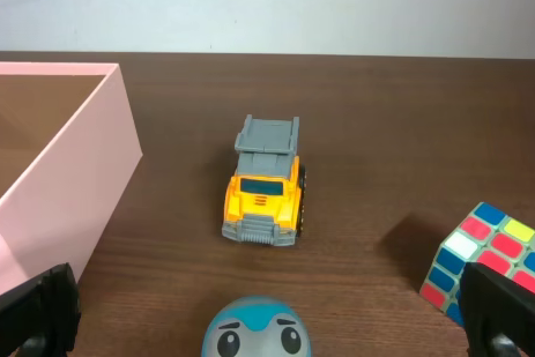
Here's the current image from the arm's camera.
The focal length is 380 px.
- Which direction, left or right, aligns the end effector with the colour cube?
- right
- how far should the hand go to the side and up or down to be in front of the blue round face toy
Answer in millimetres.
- left 1 mm and down 89 mm
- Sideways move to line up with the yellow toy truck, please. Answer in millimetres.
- right 3 mm
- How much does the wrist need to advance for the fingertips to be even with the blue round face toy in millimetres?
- 59 mm
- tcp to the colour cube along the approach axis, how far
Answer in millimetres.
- 102 mm
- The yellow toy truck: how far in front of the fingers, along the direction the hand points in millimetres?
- 167 mm
